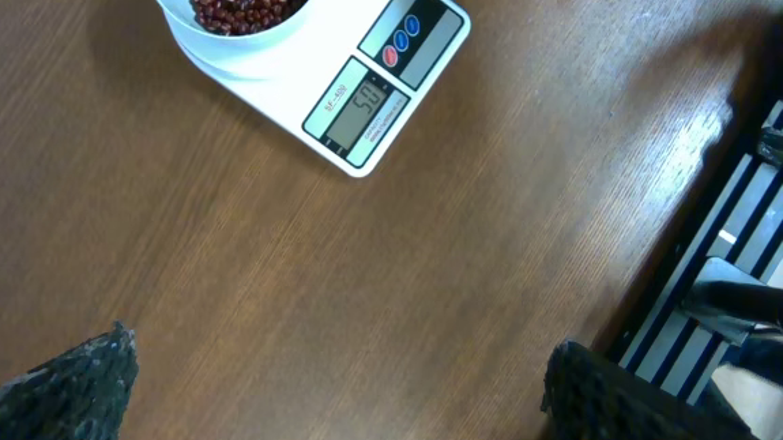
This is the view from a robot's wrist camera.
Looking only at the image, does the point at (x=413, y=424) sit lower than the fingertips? yes
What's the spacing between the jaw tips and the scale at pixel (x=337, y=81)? about 10.6in
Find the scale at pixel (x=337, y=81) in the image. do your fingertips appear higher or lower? lower
